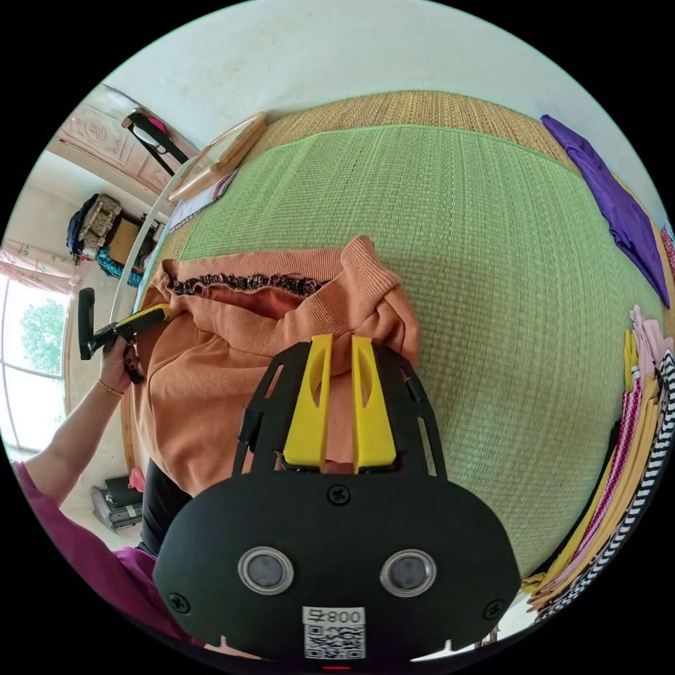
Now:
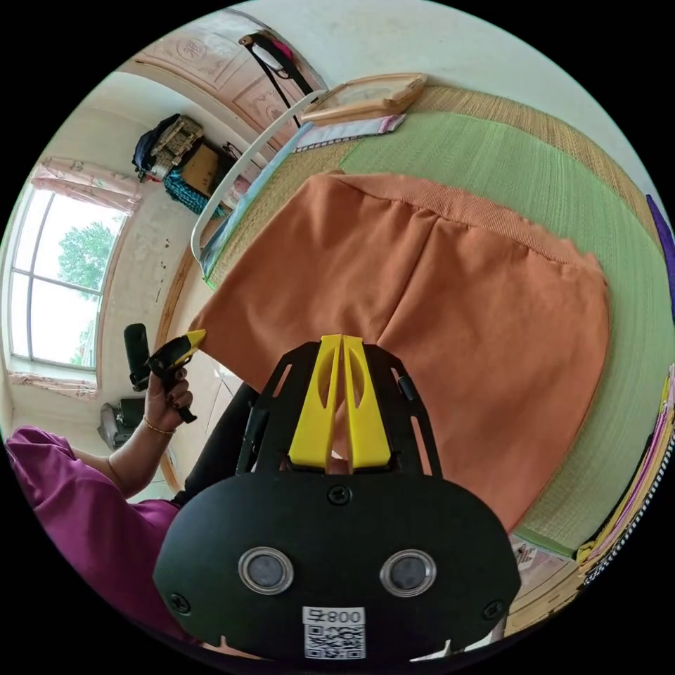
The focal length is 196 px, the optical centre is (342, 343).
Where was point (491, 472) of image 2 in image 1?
hidden
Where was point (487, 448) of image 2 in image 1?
hidden
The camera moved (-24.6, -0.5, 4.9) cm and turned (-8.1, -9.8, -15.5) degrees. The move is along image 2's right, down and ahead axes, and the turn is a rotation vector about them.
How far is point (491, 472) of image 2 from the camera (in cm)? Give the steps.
In image 1: hidden, so can't triangulate
Depth by eye ≈ 15.5 cm
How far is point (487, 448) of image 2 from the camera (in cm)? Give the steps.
In image 1: hidden, so can't triangulate
Depth by eye ≈ 16.6 cm
